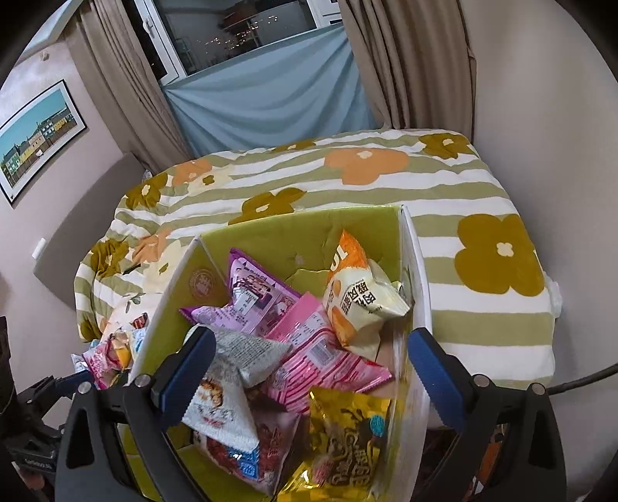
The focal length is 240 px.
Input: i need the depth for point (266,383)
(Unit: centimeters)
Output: 19.4 centimeters
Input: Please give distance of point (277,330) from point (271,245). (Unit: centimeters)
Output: 9.6 centimeters
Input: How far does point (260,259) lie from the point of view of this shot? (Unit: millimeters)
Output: 284 millimeters
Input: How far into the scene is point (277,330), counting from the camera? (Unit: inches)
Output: 9.0 inches
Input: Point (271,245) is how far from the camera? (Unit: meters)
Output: 0.269 meters
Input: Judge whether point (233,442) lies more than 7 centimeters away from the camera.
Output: yes
